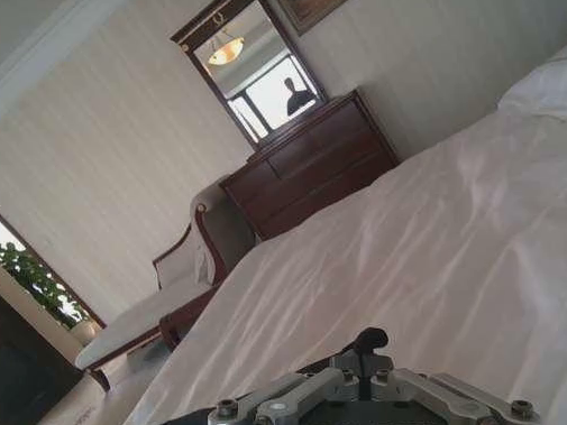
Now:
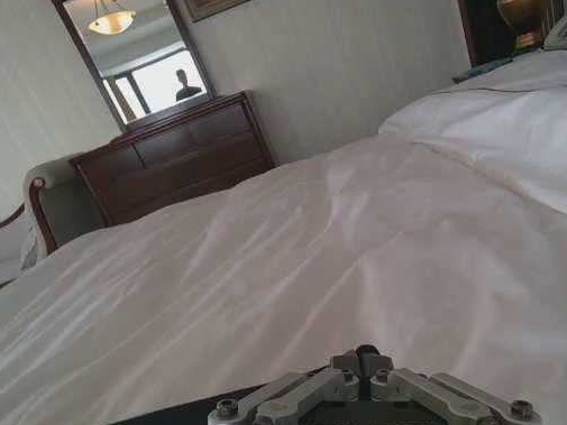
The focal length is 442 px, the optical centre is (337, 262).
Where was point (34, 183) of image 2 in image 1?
[197, 209]
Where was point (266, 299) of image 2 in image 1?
[438, 284]
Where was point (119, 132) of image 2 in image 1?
[252, 151]
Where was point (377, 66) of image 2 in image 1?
[481, 30]
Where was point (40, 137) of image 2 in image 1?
[192, 169]
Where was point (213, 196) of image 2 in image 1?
[355, 198]
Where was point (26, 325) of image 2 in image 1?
[245, 325]
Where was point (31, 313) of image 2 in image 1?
[244, 315]
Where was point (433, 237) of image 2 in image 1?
out of view
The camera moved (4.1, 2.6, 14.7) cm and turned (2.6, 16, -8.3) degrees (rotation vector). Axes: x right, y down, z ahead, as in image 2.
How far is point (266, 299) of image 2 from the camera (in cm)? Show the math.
Match in image 1: (438, 284)
Lens distortion: small
With the camera's turn undone = (438, 284) rotated by (-2.6, -16, 8.3) degrees = (308, 309)
Shift in x = 308 - 266 = 42 px
Pixels from centre = 308 - 337 = -29 px
Depth = (focal length * move right - pixels from centre * move ahead) / shift = (442 * 4.1 - (-29) * 14.7) / 42 = (1812.2 - (-426.3)) / 42 = 2238.5 / 42 = 53.3 cm
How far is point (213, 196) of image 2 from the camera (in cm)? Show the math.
Match in image 1: (355, 198)
Lens distortion: small
With the camera's turn undone = (355, 198) rotated by (-2.6, -16, 8.3) degrees = (238, 211)
Shift in x = 238 - 213 = 25 px
Pixels from centre = 238 - 337 = -99 px
Depth = (focal length * move right - pixels from centre * move ahead) / shift = (442 * 4.1 - (-99) * 14.7) / 25 = (1812.2 - (-1455.3)) / 25 = 3267.5 / 25 = 130.7 cm
